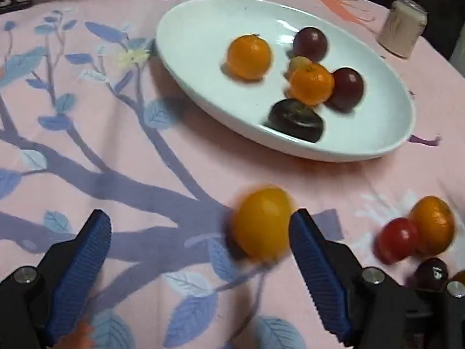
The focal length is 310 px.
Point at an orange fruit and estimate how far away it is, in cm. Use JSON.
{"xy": [248, 60], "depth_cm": 25.5}
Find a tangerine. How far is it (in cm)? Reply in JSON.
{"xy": [310, 81], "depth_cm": 24.5}
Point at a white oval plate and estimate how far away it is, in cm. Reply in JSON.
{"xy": [195, 33], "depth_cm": 30.5}
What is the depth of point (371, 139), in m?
0.24
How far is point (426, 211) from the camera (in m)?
0.17
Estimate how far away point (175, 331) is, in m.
0.13
